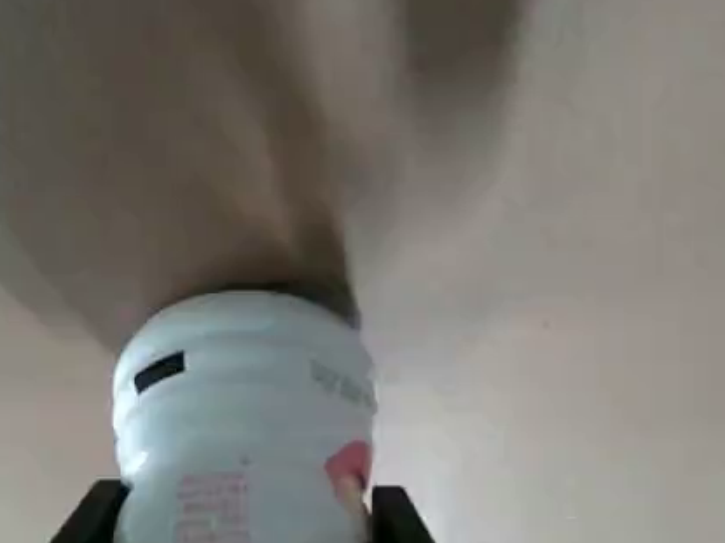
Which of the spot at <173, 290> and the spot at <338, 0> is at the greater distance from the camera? Of the spot at <173, 290> and the spot at <338, 0>, the one sitting further away is the spot at <173, 290>.
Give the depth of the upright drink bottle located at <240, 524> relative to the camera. From the viewpoint of this photo, the upright drink bottle located at <240, 524> is 110 mm away.
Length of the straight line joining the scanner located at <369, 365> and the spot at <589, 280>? I don't see the scanner anywhere in the frame.
